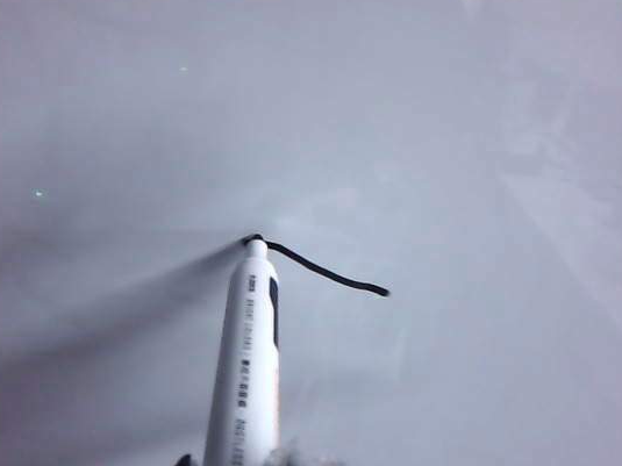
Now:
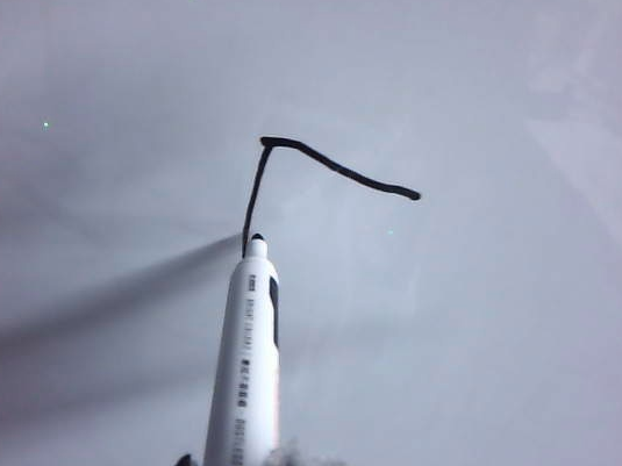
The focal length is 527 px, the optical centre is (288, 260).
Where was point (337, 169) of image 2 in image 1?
[316, 269]
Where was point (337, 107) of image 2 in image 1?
[312, 215]
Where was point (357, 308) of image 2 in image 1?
[336, 393]
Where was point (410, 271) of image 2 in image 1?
[384, 359]
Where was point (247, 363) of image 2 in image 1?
moved
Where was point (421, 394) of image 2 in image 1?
out of view
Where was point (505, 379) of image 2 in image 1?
[478, 460]
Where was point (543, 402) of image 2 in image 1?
out of view
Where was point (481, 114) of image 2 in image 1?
[439, 222]
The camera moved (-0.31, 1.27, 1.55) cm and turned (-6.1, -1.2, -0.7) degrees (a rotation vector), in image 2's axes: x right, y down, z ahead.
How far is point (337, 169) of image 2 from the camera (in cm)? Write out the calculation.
Match in image 1: (316, 269)
Lens distortion: small
Corrected for the turn = (316, 269) rotated by (6.1, 1.2, 0.7) degrees = (327, 213)
Shift in y = 213 − 169 = 44 px
Pixels from centre = 213 − 260 = -47 px
Depth = (focal length × move down − pixels from centre × move ahead) / shift = (527 × 1.27 − (-47) × 1.55) / 44 = (669.29 − (-72.85)) / 44 = 742.14 / 44 = 16.9 cm
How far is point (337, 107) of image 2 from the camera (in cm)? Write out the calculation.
Match in image 1: (312, 215)
Lens distortion: small
Corrected for the turn = (312, 215) rotated by (6.1, 1.2, 0.7) degrees = (324, 158)
Shift in y = 158 − 107 = 51 px
Pixels from centre = 158 − 260 = -102 px
Depth = (focal length × move down − pixels from centre × move ahead) / shift = (527 × 1.27 − (-102) × 1.55) / 51 = (669.29 − (-158.1)) / 51 = 827.39 / 51 = 16.2 cm
